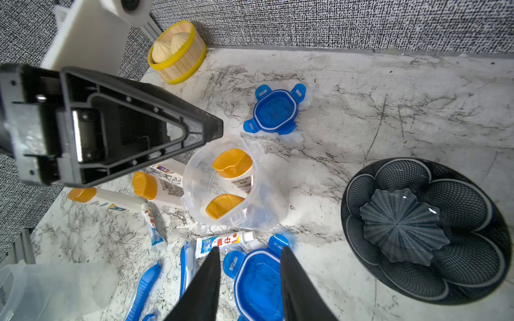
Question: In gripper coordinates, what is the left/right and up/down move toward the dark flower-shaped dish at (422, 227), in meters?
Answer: right 0.179 / down 0.060

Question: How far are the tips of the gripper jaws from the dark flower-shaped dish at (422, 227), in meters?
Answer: 0.204

